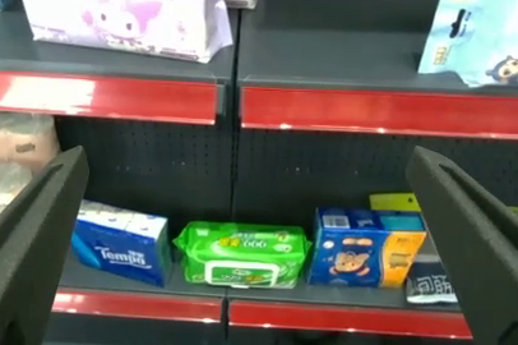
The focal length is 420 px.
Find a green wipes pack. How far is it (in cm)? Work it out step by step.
Pixel: (240, 254)
Endpoints: (183, 251), (304, 259)
Size in the image = sqrt((304 - 183)^2 + (259 - 251)^2) = 121 px
Real size: about 18.0 cm
Distance from the camera = focal length * real size / size in the image = 420 * 18.0 / 121 = 62.5 cm
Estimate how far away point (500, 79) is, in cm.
39.3
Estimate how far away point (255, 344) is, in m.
0.974
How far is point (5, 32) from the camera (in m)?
0.457
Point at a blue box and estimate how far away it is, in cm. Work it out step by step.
Pixel: (368, 240)
Endpoints: (315, 245), (417, 251)
Size in the image = sqrt((417 - 315)^2 + (251 - 245)^2) = 102 px
Real size: about 15.4 cm
Distance from the camera = focal length * real size / size in the image = 420 * 15.4 / 102 = 63.4 cm
